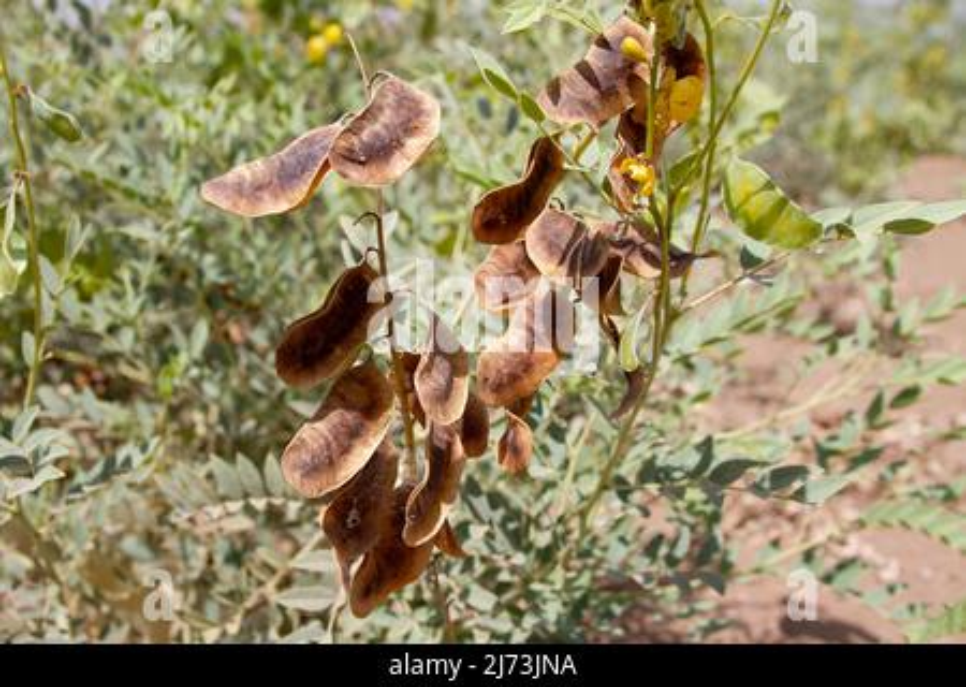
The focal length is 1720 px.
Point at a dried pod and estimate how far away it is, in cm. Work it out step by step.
Location: (361, 507)
Edge pixels: (344, 585), (391, 443)
Size in the image = sqrt((391 - 344)^2 + (585 - 443)^2) = 150 px
Physical size ≈ 4.4 cm
Depth = focal length * physical size / size in the image = 1720 * 4.4 / 150 = 50.5 cm
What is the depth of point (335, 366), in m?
0.490
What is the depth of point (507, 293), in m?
0.497
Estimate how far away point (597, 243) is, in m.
0.491
